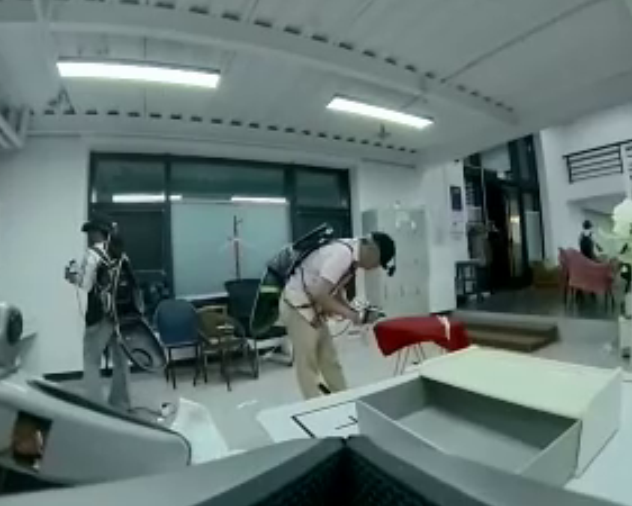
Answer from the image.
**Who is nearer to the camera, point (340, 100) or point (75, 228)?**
Point (340, 100)

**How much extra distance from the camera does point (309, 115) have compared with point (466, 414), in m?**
3.46m

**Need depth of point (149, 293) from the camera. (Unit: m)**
3.74m

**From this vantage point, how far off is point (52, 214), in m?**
3.26m

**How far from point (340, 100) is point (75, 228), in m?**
3.07m

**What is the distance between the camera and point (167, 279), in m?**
3.84m

